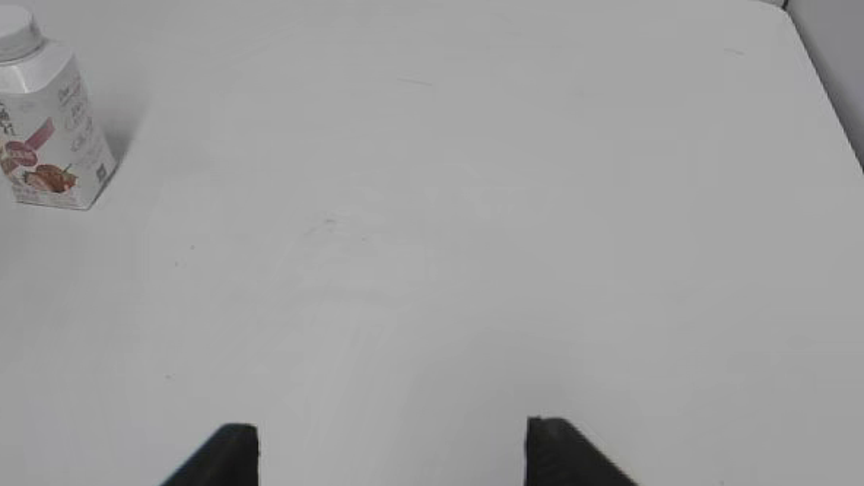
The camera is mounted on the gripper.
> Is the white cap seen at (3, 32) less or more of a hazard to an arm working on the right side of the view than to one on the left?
less
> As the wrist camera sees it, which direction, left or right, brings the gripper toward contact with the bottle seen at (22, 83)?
left
